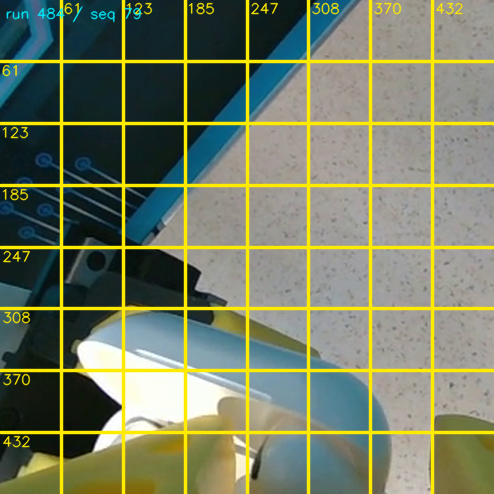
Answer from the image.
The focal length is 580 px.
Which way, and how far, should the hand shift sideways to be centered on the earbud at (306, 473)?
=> left: 0.004 m
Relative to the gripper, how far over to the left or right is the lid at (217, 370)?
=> left: 0.020 m
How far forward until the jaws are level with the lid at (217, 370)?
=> 0.012 m
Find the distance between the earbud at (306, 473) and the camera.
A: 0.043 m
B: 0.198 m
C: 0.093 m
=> C
